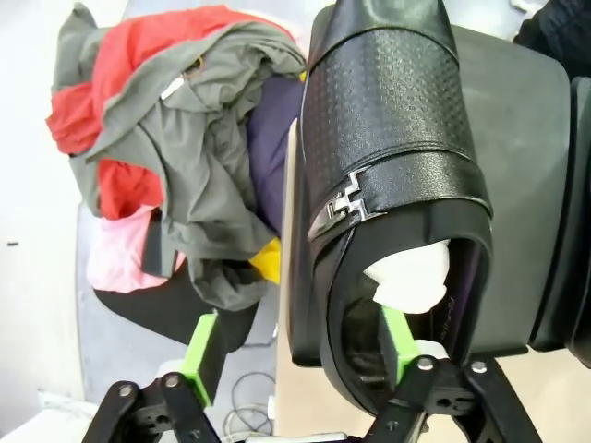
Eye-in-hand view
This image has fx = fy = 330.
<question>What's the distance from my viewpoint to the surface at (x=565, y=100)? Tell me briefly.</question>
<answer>Measured from the camera, the surface at (x=565, y=100) is 191mm away.</answer>
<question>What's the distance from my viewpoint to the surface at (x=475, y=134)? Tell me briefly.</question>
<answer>Measured from the camera, the surface at (x=475, y=134) is 202mm away.</answer>
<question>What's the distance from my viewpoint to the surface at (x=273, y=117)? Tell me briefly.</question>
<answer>Measured from the camera, the surface at (x=273, y=117) is 454mm away.</answer>
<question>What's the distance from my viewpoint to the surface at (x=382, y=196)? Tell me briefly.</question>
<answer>Measured from the camera, the surface at (x=382, y=196) is 129mm away.</answer>
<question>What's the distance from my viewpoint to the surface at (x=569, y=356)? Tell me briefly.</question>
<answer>Measured from the camera, the surface at (x=569, y=356) is 300mm away.</answer>
